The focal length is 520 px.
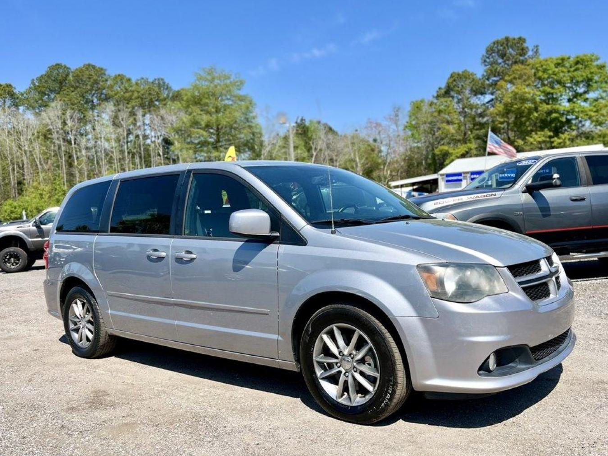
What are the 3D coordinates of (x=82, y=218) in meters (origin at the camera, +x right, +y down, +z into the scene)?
(-2.36, -0.11, 5.61)

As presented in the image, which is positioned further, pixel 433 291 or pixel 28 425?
pixel 28 425

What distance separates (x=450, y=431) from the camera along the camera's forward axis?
331 cm

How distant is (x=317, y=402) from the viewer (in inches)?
147

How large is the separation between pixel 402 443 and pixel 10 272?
48.8 feet

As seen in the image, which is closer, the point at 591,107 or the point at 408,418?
the point at 408,418

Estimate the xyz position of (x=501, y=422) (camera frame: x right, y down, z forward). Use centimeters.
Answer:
(128, 126, 339)

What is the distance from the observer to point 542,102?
168ft

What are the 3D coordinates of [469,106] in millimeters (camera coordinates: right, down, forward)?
(21557, -15798, 67857)

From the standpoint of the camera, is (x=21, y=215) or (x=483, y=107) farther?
(x=483, y=107)

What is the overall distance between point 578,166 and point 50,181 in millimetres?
59809

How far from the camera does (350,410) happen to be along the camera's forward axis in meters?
3.44

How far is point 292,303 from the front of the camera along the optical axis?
364 cm

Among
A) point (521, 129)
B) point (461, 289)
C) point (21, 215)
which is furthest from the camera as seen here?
point (521, 129)

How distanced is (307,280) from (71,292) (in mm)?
3190

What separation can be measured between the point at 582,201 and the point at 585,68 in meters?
47.8

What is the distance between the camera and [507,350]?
3.20 meters

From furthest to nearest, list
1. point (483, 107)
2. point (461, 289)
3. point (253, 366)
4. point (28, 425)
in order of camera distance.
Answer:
1. point (483, 107)
2. point (253, 366)
3. point (28, 425)
4. point (461, 289)

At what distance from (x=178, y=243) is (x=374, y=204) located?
1.66 meters

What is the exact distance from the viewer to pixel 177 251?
14.3ft

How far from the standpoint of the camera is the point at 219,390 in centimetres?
429

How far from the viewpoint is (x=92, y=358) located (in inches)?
215

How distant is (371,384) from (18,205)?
1789 inches
